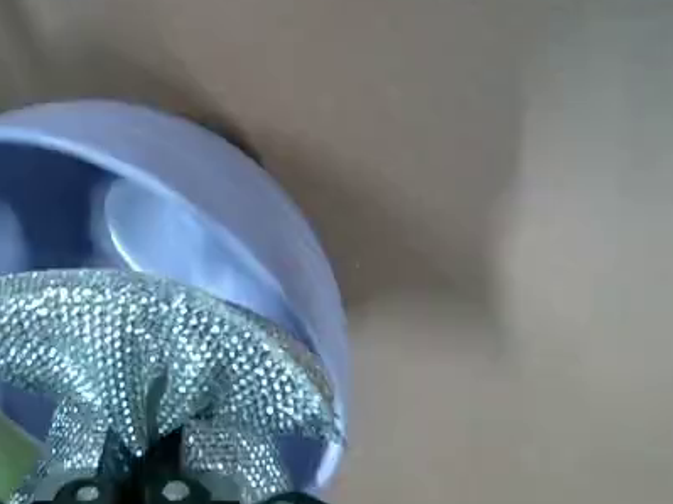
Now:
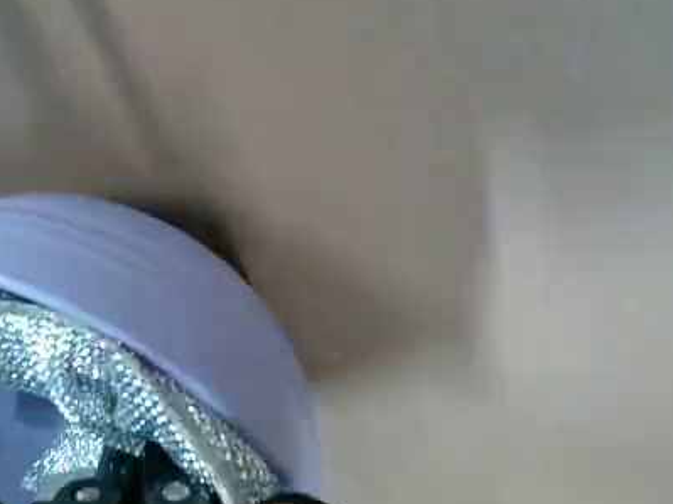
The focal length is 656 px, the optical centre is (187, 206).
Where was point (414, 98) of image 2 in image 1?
[459, 15]
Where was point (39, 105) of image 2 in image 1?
[96, 15]
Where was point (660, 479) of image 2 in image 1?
[648, 408]
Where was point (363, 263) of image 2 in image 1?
[392, 184]
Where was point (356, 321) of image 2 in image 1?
[378, 244]
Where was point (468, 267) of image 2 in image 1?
[491, 187]
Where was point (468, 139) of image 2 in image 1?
[505, 57]
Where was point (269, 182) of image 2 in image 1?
[311, 99]
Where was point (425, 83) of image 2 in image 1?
[472, 0]
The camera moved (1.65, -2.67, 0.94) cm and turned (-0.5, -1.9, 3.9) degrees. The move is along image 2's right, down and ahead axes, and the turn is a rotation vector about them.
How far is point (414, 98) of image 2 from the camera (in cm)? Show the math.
Match in image 1: (459, 15)
Lens distortion: small
With the camera's turn undone = (459, 15) rotated by (0.5, 1.9, -3.9) degrees = (471, -13)
Disparity in y = -13 - 98 = -111 px
Pixels from centre = -13 - 206 = -219 px
Depth = (focal length * move down - pixels from centre * move ahead) / disparity = (656 * (-2.67) - (-219) * 0.94) / (-111) = (-1751.52 - (-205.86)) / (-111) = -1545.66 / (-111) = 13.9 cm
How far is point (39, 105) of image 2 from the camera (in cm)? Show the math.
Match in image 1: (96, 15)
Lens distortion: small
With the camera's turn undone = (96, 15) rotated by (0.5, 1.9, -3.9) degrees = (105, 16)
Disparity in y = 16 - 105 = -89 px
Pixels from centre = 16 - 206 = -190 px
Depth = (focal length * move down - pixels from centre * move ahead) / disparity = (656 * (-2.67) - (-190) * 0.94) / (-89) = (-1751.52 - (-178.6)) / (-89) = -1572.92 / (-89) = 17.7 cm
